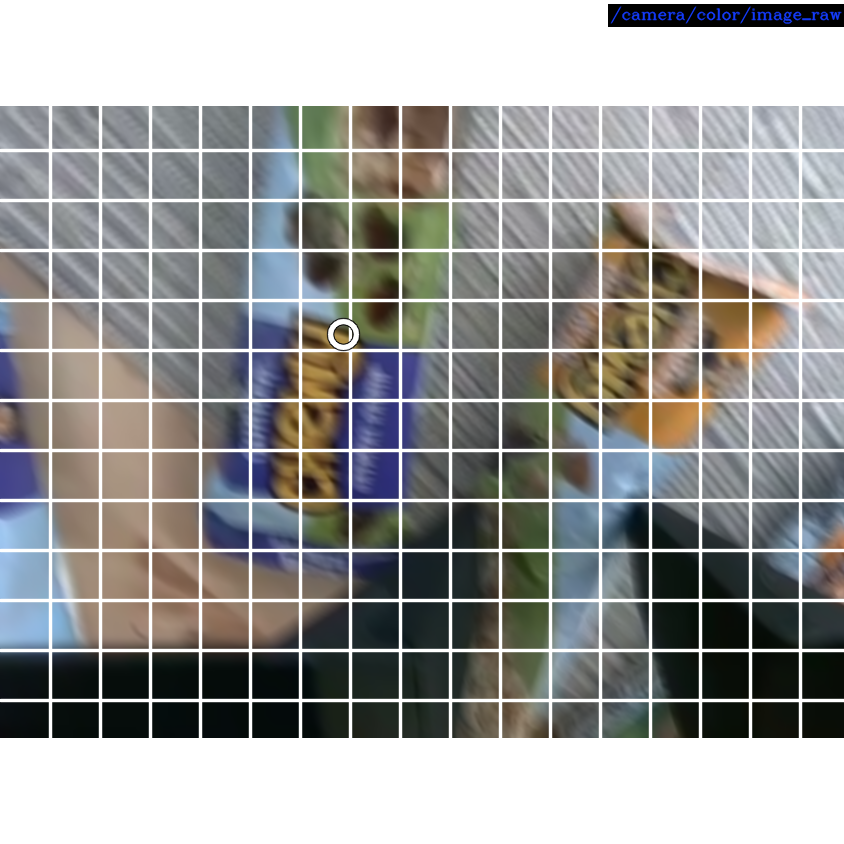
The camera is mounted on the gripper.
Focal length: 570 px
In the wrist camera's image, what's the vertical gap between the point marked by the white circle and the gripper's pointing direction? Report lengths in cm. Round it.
4 up
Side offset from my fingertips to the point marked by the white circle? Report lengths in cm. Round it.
4 to the left
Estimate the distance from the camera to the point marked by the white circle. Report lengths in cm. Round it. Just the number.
9
